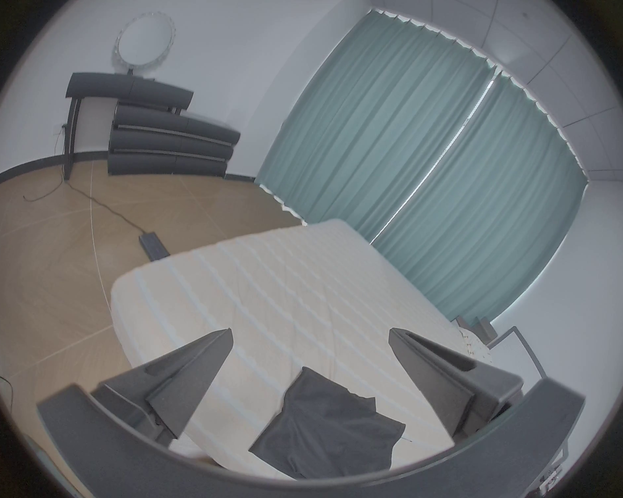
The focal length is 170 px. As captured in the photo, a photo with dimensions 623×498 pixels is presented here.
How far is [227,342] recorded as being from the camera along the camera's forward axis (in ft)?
0.292

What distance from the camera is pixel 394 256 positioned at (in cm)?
160.0

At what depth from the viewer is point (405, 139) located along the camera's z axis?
4.241ft

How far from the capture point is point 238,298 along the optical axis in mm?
371

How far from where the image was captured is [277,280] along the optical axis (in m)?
0.494

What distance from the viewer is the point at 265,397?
0.785 feet

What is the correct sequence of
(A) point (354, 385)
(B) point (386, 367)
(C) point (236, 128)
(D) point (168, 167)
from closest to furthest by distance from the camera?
(A) point (354, 385) → (B) point (386, 367) → (D) point (168, 167) → (C) point (236, 128)

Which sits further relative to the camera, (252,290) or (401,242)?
(401,242)

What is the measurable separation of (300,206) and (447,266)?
1.692 m

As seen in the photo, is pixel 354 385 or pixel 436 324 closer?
pixel 354 385

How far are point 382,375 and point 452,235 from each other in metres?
1.493

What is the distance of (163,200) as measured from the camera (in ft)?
3.213

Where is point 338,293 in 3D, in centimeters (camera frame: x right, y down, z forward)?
(10.2, 16.5, 62.0)

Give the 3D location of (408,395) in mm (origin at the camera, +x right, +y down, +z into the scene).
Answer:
(311, 471, 393)

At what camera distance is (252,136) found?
5.299 feet

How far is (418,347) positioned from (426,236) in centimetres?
170.6

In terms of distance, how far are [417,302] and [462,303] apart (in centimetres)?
93.4

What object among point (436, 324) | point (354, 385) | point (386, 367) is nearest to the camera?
point (354, 385)

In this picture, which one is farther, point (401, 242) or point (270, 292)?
point (401, 242)

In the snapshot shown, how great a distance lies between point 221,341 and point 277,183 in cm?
217.4

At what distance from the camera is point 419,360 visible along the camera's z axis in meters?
0.061

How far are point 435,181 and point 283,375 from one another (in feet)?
5.739

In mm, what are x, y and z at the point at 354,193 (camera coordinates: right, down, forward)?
(428, -559, 1644)
